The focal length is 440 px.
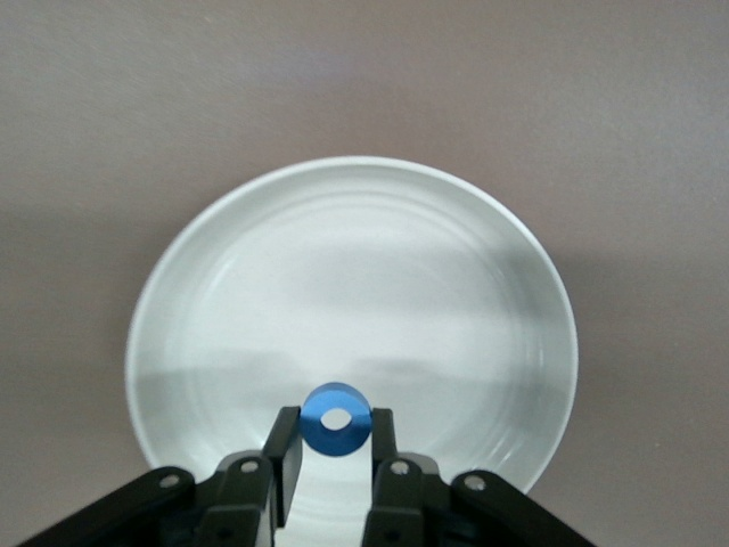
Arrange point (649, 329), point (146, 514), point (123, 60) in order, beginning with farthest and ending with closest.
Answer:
point (649, 329) > point (123, 60) > point (146, 514)

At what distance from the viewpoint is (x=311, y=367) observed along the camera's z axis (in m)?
0.212

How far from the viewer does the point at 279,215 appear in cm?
19.1

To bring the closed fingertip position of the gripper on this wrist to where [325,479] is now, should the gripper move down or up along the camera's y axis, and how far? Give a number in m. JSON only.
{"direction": "down", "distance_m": 0.045}

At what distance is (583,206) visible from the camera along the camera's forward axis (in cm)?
21.1

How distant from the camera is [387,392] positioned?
0.716ft

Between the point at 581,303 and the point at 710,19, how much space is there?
139 mm

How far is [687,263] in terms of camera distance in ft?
0.722

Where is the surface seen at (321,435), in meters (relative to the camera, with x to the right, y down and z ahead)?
(-0.015, 0.054, 0.149)

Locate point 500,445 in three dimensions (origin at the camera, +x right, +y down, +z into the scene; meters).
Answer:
(0.067, 0.085, 0.220)

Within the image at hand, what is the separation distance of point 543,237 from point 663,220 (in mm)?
61

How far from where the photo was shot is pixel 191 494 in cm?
11.2

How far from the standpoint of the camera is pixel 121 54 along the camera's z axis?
0.605 ft

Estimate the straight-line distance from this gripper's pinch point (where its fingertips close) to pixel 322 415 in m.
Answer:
0.010

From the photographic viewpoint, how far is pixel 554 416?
20.7 cm

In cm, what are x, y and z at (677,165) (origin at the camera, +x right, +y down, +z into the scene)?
(14.9, -5.2, 20.9)

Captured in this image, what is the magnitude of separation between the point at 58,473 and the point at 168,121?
18.5 cm

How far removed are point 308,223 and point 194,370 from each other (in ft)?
0.285

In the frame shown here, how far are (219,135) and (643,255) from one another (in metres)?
0.210

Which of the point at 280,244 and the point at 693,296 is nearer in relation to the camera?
the point at 280,244

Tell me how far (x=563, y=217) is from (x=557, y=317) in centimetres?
5.0

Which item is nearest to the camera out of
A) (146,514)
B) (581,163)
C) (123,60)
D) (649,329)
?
(146,514)

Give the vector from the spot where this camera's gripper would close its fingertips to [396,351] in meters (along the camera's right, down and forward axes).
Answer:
(0.025, -0.023, 0.050)

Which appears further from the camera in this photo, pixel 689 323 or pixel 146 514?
pixel 689 323

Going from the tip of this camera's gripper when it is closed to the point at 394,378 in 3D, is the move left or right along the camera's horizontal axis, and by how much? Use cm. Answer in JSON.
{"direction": "right", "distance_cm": 2.4}

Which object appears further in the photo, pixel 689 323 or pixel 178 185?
pixel 689 323

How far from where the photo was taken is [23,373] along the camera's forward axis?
210mm
